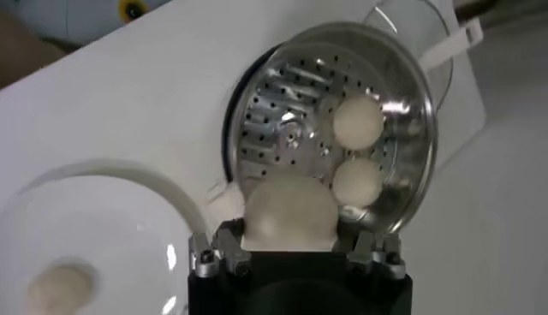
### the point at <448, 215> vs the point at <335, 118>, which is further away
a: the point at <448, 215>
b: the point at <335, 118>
a

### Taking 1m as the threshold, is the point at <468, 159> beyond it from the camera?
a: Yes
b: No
b

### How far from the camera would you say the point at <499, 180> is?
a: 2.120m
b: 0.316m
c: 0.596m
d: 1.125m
c

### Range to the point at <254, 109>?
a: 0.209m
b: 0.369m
b

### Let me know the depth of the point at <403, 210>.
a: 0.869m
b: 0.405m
b

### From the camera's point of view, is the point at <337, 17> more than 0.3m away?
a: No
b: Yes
b

